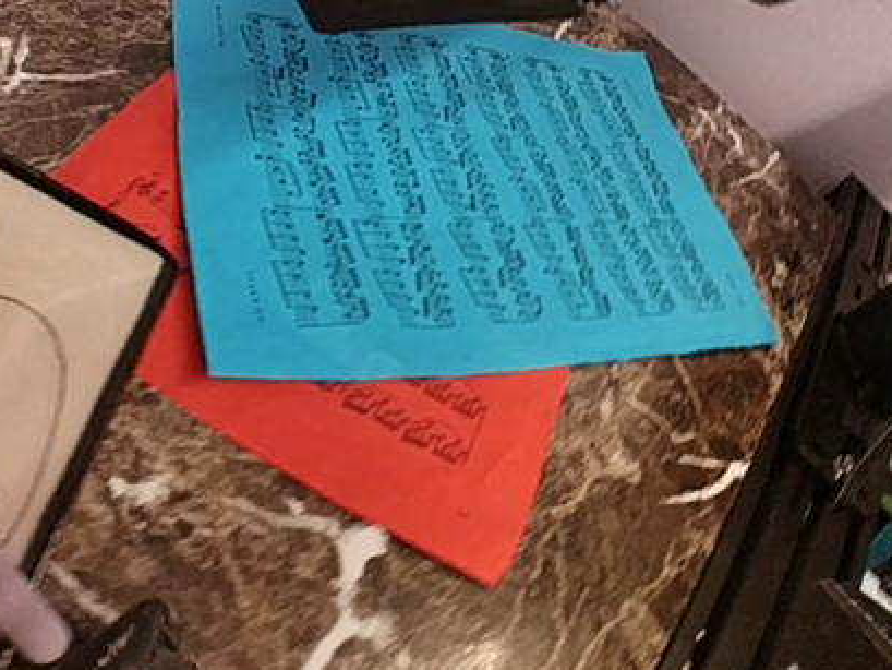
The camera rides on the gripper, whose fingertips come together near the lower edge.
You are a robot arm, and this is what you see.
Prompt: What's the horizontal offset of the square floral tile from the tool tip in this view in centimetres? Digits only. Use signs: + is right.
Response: -14.8

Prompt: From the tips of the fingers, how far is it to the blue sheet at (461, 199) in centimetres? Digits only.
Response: 24.6

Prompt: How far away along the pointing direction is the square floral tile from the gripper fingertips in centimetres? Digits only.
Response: 10.9

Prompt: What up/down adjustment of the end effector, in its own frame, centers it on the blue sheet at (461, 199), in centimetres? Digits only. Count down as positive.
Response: 2.6

